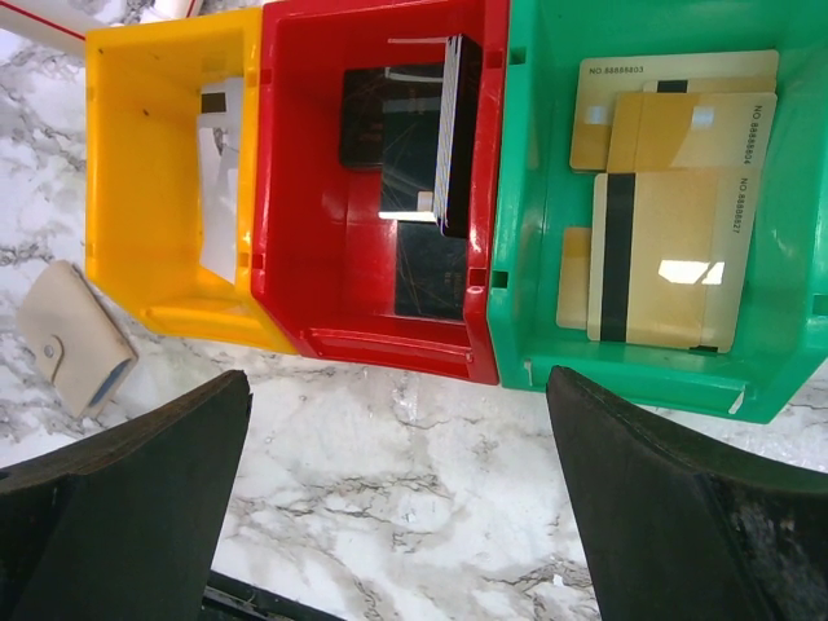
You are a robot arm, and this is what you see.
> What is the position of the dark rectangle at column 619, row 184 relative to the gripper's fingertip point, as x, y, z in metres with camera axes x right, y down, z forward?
0.106, -0.084, 0.102
